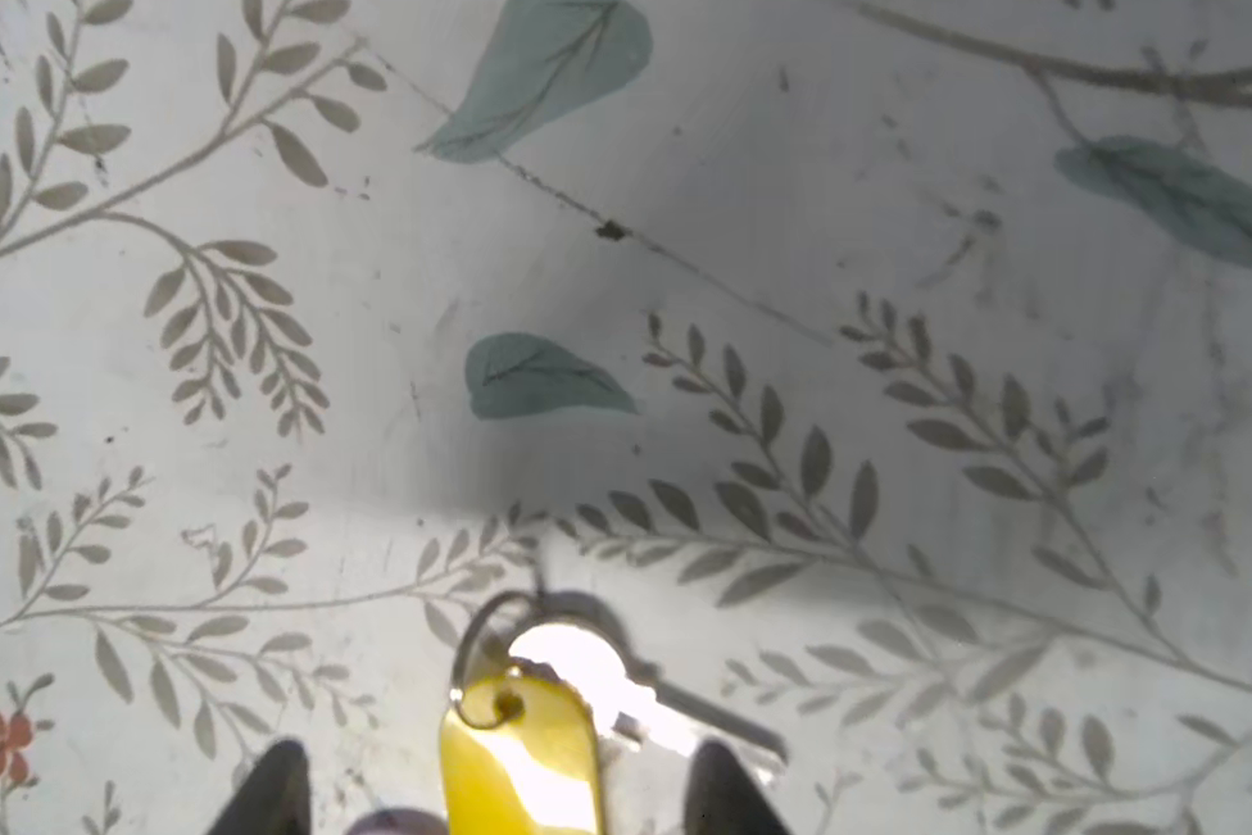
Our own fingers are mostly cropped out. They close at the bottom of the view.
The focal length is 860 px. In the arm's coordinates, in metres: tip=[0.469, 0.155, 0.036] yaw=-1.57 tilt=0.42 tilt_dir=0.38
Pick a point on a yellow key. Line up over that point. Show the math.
Yellow key: at (522, 797)
Where the gripper would land: (538, 690)
Error right in the picture ~ -0.002 m
Error up in the picture ~ -0.014 m
Picture right, in the arm's axes = (cos(yaw), sin(yaw)) = (cos(-1.57), sin(-1.57)) = (0.001, -1.000)
Picture up, in the arm's axes = (-sin(yaw), cos(yaw)) = (1.000, 0.001)
Move = error right * picture right + error up * picture up = -0.002 * (0.001, -1.000) + (-0.014) * (1.000, 0.001) = (-0.014, 0.002) m
New position = tip + move = (0.469, 0.155) + (-0.014, 0.002) = (0.455, 0.157) m
Length of the move = sqrt((-0.014)**2 + 0.002**2) = 0.014 m
Lined up to begin with (within 0.02 m)? 0.014 < 0.02, so yes
